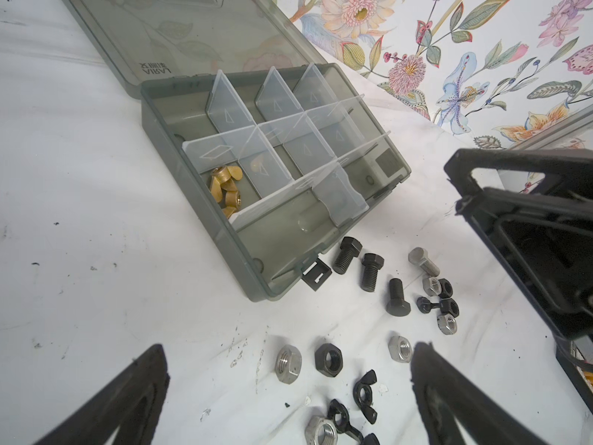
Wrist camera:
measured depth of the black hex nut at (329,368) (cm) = 24
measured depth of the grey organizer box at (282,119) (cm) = 26
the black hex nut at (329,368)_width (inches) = 1
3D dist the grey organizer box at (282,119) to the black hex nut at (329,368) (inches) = 9
